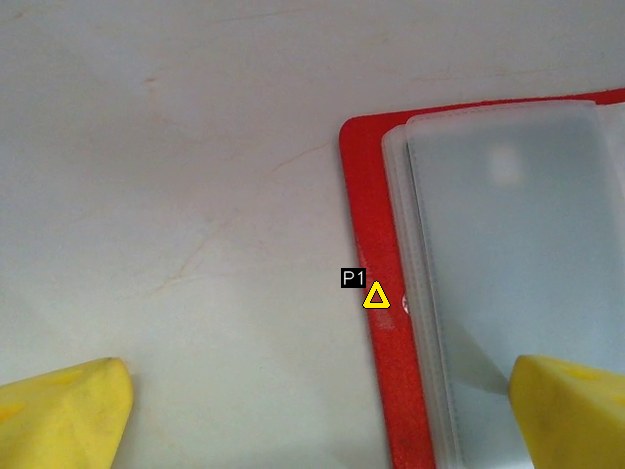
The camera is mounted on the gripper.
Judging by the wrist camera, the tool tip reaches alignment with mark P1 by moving up.
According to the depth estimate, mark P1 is 0.11 meters from the camera.
